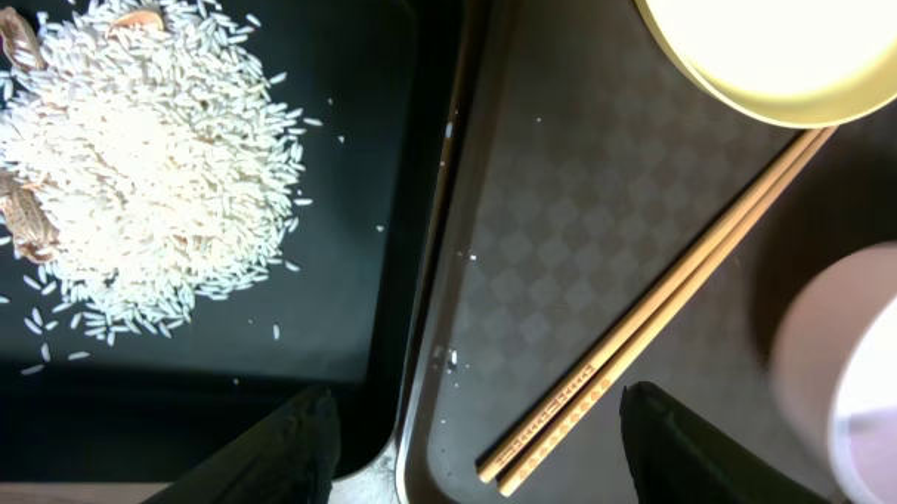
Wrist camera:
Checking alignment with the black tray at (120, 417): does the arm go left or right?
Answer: left
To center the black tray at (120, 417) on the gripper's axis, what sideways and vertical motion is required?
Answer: left by 128 millimetres; down by 61 millimetres
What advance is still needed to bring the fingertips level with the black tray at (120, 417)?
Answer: 54 millimetres
